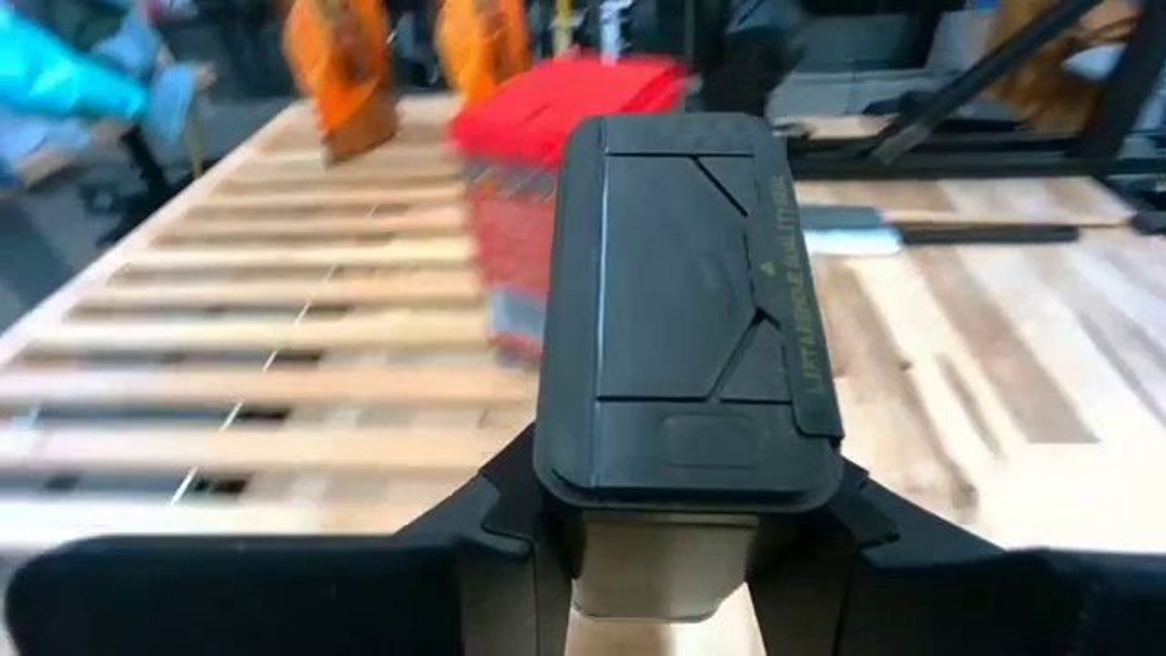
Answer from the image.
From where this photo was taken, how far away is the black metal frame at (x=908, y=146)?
62.3 centimeters
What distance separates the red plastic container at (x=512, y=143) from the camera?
14.3 centimeters
